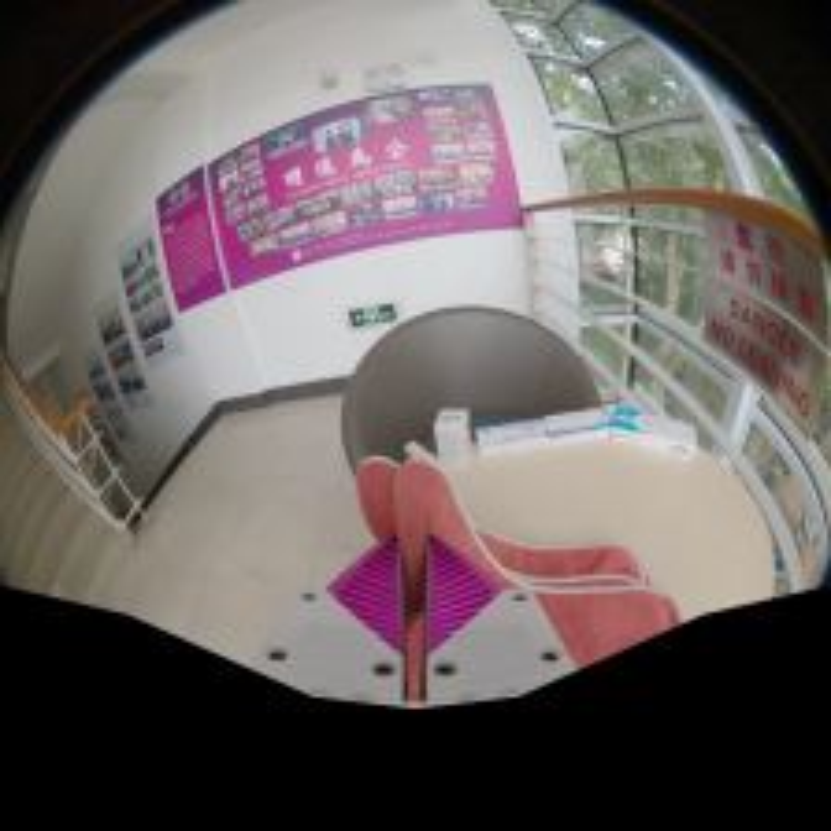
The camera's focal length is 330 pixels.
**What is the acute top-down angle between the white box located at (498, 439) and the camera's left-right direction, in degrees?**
3°

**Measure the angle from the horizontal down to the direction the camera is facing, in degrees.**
31°

